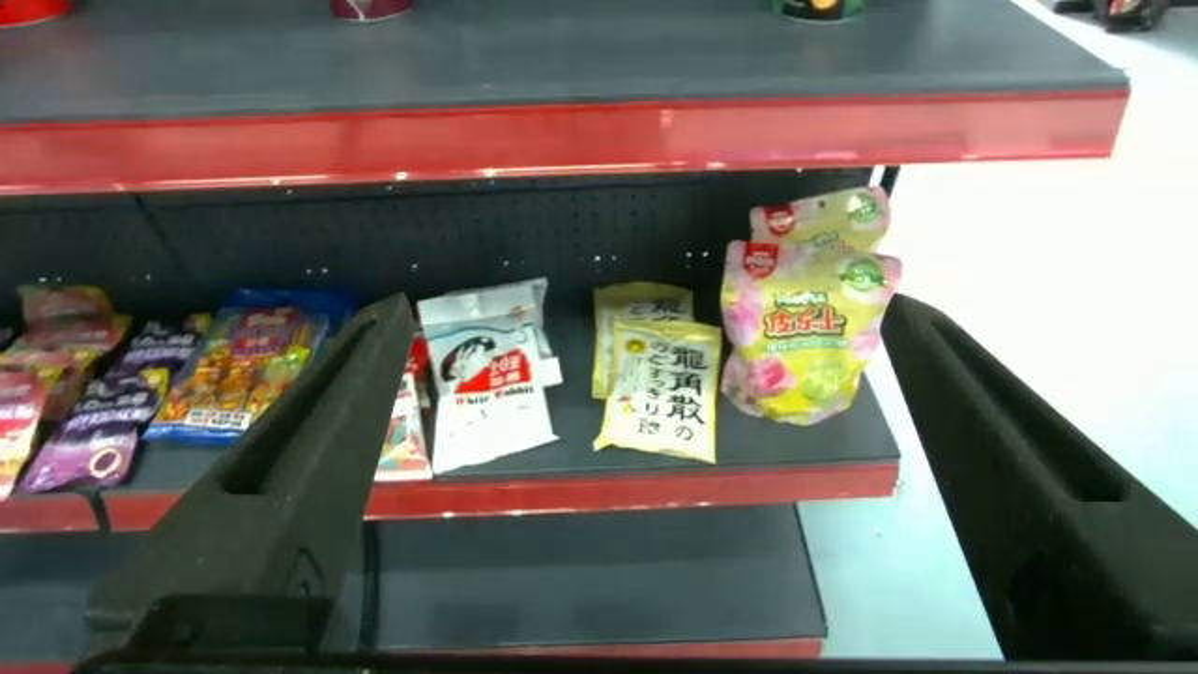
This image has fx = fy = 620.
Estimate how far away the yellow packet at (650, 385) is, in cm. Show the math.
Actual size ≈ 12.1 cm
Edge pixels: (611, 381), (713, 393)
Size in the image = sqrt((713 - 611)^2 + (393 - 381)^2) = 103 px
Depth = focal length * actual size / size in the image = 620 * 12.1 / 103 = 72.8 cm
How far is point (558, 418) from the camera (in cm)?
72.0
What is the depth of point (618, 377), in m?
0.732
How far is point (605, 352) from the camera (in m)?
0.773
